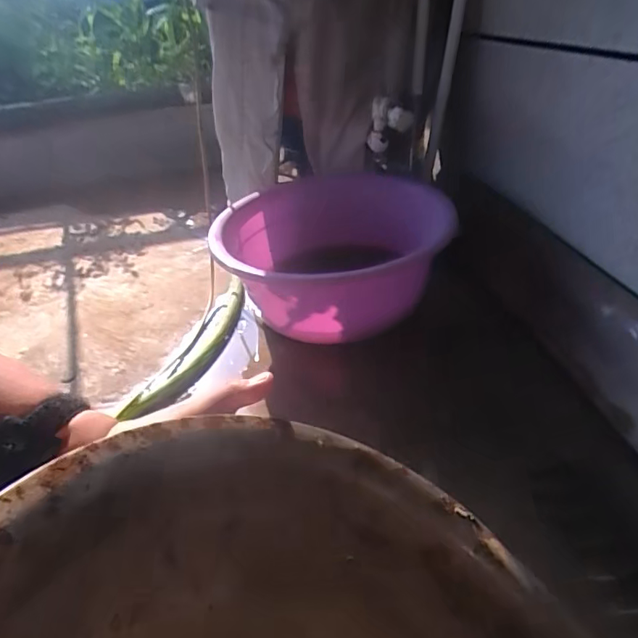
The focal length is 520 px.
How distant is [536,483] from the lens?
0.654 meters

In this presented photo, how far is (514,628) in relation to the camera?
36.1 cm

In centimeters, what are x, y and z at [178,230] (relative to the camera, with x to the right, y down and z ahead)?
(-39.9, -25.0, 146.6)

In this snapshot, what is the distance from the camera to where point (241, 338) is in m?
1.036

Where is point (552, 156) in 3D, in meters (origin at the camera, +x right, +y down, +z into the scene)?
(0.454, -0.314, 1.001)

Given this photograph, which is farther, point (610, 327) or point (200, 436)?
point (610, 327)

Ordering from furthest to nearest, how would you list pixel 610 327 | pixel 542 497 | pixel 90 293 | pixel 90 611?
1. pixel 90 293
2. pixel 610 327
3. pixel 542 497
4. pixel 90 611

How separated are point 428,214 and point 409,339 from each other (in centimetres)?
30.6

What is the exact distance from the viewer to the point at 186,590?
317mm

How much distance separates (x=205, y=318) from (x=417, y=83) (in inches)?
27.77

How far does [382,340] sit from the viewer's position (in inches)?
39.66

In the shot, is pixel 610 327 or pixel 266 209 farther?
pixel 266 209

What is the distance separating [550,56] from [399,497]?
2.867 ft

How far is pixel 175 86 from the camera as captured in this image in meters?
1.874

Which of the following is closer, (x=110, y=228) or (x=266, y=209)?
(x=266, y=209)

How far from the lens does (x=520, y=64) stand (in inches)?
39.75

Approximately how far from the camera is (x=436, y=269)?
133.1cm

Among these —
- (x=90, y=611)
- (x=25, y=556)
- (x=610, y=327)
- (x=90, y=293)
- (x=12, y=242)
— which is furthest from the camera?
(x=12, y=242)

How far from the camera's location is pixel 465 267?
1316 mm

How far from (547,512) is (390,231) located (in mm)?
694

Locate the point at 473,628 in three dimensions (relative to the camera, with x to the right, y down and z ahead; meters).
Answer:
(0.110, 0.219, 0.365)

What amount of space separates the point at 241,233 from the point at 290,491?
0.827m

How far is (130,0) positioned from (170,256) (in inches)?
44.09
